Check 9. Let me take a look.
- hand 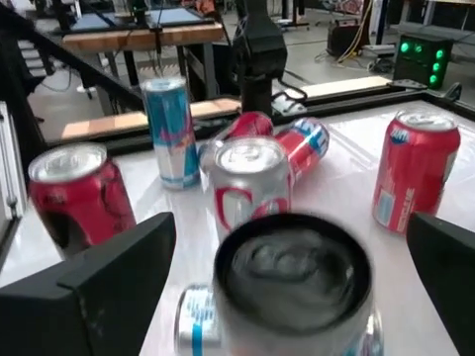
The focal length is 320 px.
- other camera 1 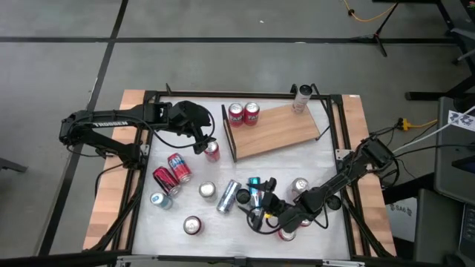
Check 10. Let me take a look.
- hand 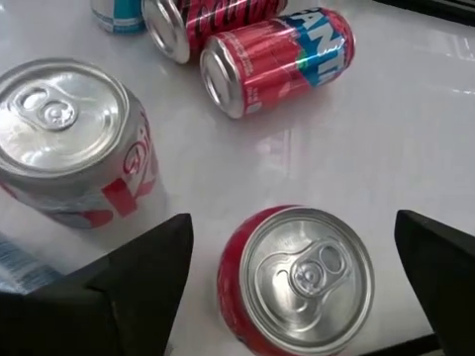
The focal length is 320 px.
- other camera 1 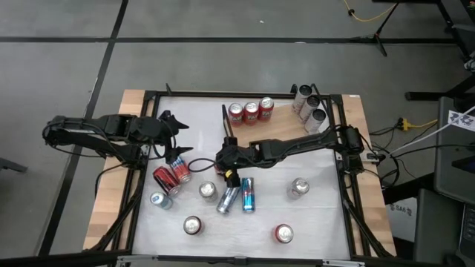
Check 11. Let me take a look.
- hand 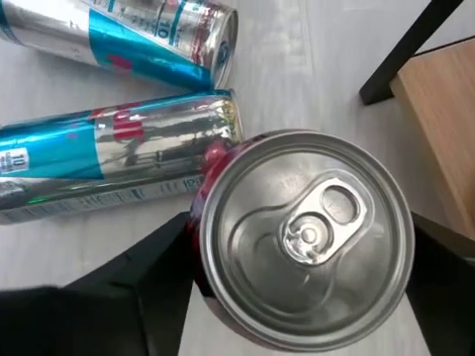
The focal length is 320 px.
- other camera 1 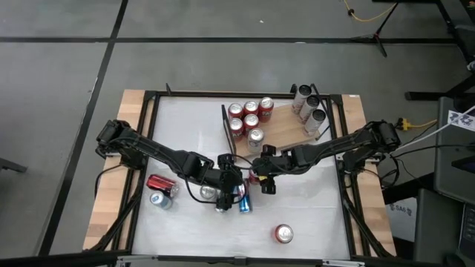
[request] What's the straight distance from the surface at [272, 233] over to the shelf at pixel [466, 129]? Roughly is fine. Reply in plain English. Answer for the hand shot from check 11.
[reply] 14 centimeters or so.
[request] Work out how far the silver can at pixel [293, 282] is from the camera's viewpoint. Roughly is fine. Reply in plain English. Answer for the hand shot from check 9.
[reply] The silver can at pixel [293, 282] sits about 11 centimeters away.
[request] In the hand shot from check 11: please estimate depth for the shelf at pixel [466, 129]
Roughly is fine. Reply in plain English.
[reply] 16 centimeters or so.
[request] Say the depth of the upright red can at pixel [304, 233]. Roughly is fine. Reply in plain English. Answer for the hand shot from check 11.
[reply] That's 8 centimeters.
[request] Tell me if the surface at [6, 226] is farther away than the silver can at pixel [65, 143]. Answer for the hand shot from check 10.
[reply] yes
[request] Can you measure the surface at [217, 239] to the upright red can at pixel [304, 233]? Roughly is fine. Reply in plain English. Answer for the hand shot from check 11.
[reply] roughly 2 centimeters
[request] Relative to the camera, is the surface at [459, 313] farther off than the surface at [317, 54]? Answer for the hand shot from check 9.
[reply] no
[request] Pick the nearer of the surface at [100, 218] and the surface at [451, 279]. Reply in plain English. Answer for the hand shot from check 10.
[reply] That's the surface at [451, 279].
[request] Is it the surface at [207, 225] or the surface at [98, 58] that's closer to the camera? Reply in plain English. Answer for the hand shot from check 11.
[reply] The surface at [207, 225], I think.
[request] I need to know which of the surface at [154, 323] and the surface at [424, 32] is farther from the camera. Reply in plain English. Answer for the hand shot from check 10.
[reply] Probably the surface at [424, 32].
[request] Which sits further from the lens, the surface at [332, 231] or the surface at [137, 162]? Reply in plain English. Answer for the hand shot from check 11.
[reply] Farther: the surface at [137, 162]
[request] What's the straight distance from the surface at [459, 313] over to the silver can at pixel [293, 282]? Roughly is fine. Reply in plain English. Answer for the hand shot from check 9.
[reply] Somewhere around 5 centimeters.
